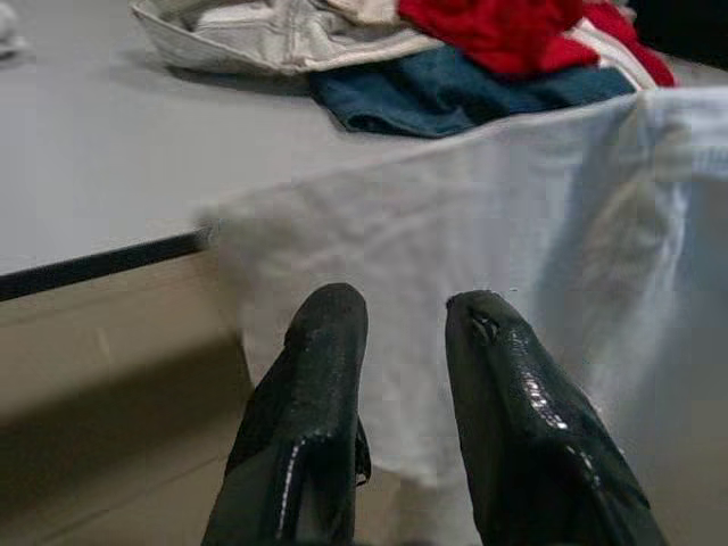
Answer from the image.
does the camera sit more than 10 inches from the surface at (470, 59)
Yes.
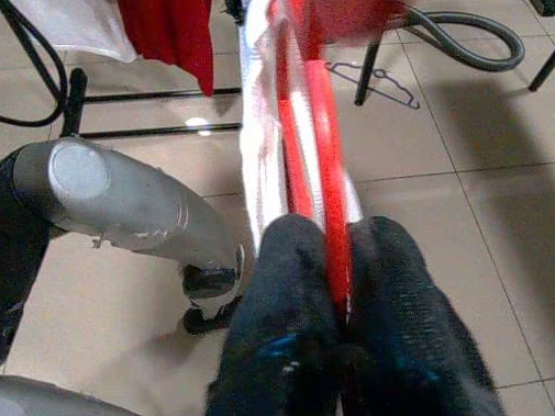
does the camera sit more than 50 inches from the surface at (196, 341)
No.
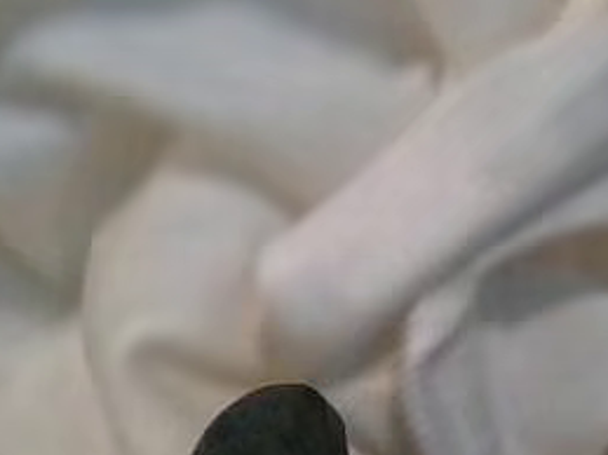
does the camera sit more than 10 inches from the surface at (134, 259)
No.
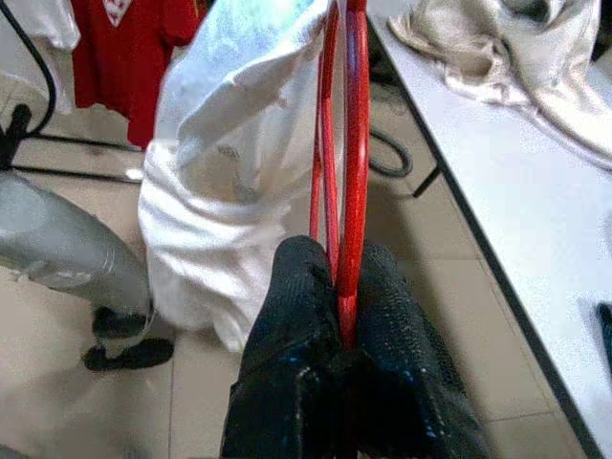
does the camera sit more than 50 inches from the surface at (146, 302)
No.
